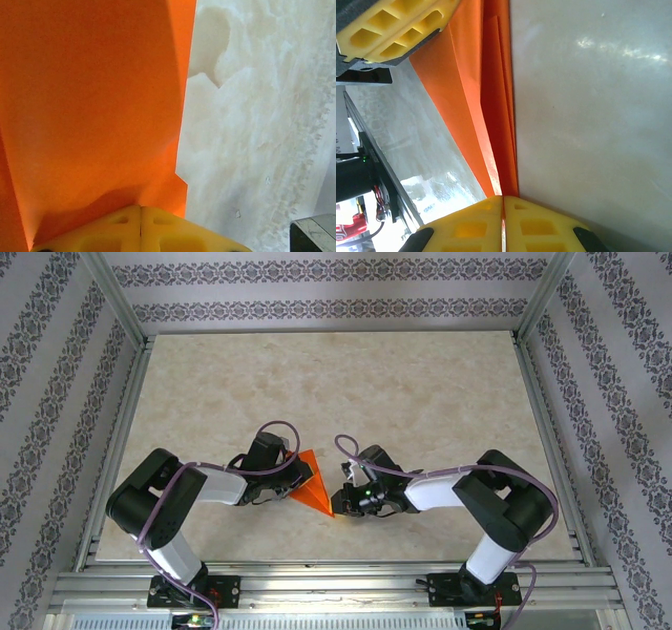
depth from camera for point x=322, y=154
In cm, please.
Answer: 47.0 centimetres
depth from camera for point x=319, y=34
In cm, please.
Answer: 23.9 centimetres
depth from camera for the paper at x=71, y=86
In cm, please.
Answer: 6.1 centimetres
